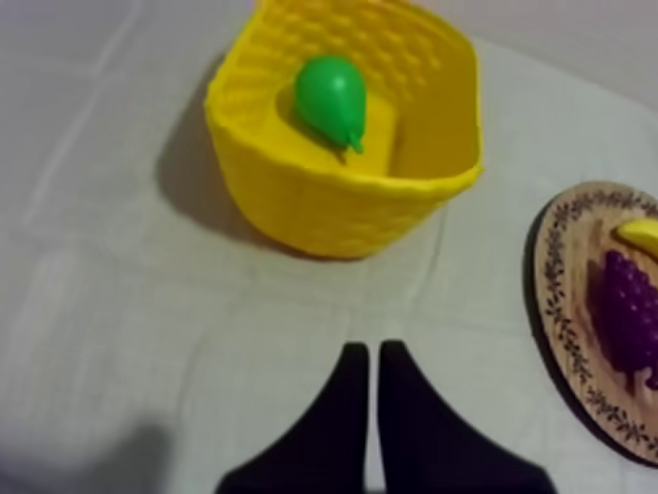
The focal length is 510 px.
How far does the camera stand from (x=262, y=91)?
0.44 m

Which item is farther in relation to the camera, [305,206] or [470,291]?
[470,291]

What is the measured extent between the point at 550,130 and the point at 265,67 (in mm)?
355

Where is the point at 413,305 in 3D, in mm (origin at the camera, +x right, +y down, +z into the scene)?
(67, 47, 403)

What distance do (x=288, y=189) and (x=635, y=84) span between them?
0.62 meters

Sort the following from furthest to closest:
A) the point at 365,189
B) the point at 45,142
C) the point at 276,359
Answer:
the point at 45,142 → the point at 276,359 → the point at 365,189

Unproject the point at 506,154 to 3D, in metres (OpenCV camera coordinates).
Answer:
(0.192, -0.102, 0.525)

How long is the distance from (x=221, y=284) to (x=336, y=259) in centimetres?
9.6

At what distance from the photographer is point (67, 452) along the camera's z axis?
28.3 cm

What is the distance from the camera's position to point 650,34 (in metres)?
0.56

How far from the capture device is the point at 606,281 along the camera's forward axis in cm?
42.9

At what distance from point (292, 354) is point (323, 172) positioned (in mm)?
136

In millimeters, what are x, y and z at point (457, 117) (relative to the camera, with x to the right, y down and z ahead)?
(103, -105, 391)

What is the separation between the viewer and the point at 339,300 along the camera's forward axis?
392 millimetres

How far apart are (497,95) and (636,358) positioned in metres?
0.35

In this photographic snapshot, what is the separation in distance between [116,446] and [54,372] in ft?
0.23

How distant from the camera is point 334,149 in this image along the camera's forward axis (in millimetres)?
468

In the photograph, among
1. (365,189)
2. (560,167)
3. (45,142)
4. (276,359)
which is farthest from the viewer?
(560,167)

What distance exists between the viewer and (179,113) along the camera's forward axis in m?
0.45

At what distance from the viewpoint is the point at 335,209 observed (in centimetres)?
33.0

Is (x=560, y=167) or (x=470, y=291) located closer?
(x=470, y=291)

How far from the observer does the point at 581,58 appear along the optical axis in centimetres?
62.4

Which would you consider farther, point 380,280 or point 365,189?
point 380,280
